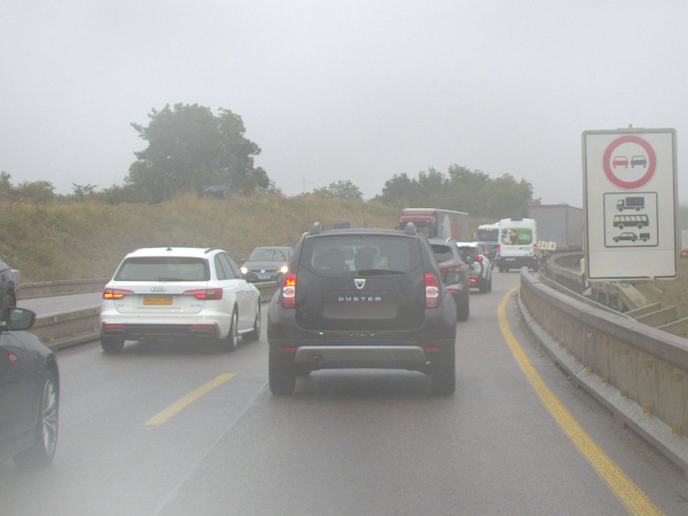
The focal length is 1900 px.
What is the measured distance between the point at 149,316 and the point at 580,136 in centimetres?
618

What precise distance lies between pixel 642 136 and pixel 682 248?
1.56 m

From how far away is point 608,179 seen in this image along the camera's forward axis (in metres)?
25.2

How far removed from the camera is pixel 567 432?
991 inches

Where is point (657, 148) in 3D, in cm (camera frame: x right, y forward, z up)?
(417, 2512, 144)

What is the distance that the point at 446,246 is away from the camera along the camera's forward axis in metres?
25.4

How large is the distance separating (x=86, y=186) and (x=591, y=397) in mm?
7178

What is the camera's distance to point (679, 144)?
25078mm

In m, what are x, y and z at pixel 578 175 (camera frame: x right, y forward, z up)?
(3.13, 25.25, 1.10)

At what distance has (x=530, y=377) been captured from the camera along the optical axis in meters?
25.2

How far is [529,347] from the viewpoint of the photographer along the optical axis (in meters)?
25.3

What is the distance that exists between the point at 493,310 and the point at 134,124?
5.34 metres

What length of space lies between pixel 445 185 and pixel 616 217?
2328mm

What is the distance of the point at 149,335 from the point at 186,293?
2.38ft

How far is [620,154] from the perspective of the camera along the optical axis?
2515cm

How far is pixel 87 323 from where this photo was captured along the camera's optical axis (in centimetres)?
2452

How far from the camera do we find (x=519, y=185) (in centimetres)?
2536

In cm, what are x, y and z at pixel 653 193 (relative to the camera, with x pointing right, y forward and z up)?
(412, 2511, 85)
